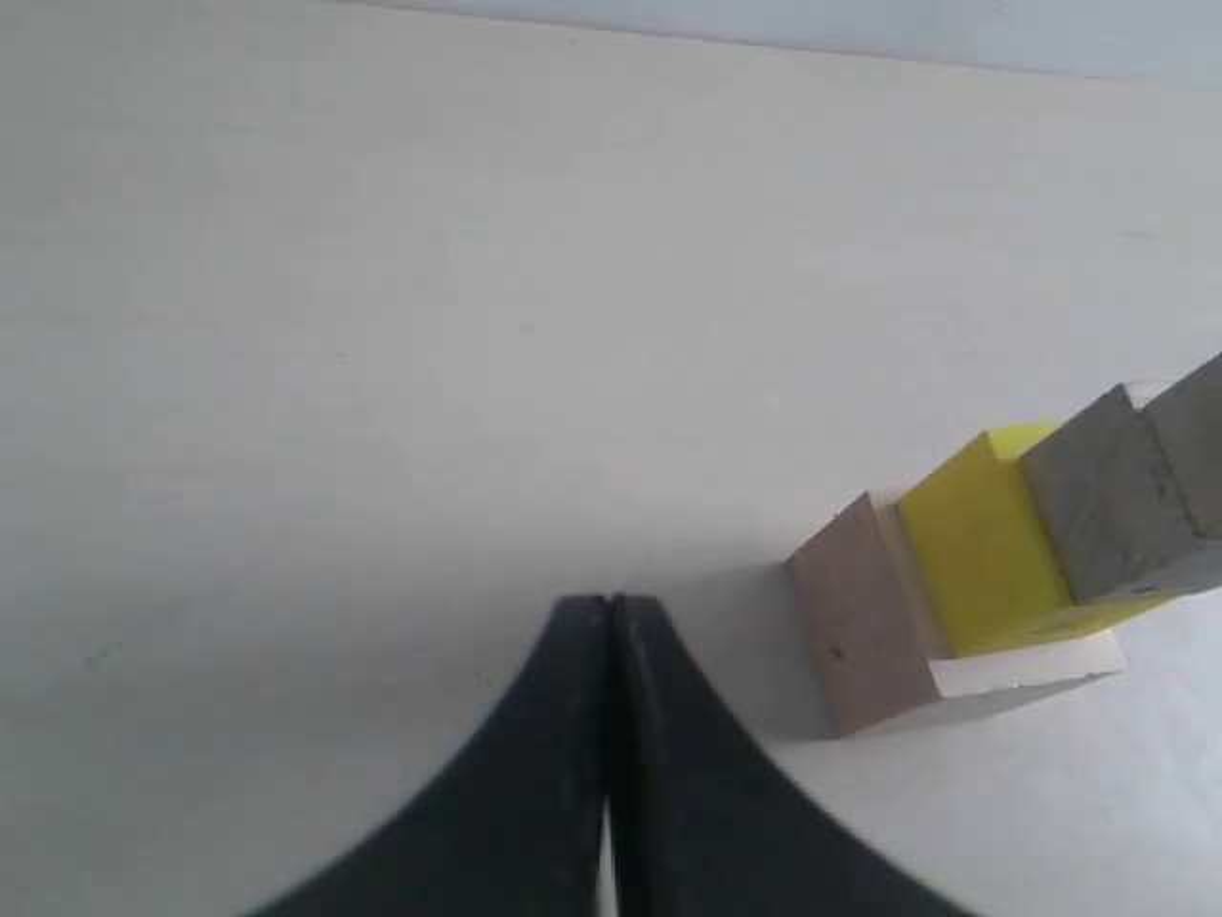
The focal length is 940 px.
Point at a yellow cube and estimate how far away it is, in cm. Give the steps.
Position in the image: (999, 591)
Endpoints: (973, 442), (1061, 639)
Span in pixels = √((1061 − 973)² + (639 − 442)²) = 216 px
Real span ≈ 7.5 cm
Distance from the camera = focal length × real span / span in pixels = 940 × 7.5 / 216 = 32.6 cm
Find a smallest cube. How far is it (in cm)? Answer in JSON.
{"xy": [888, 669], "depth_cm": 35.3}
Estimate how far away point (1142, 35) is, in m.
0.646
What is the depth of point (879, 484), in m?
0.457
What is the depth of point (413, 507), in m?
0.396
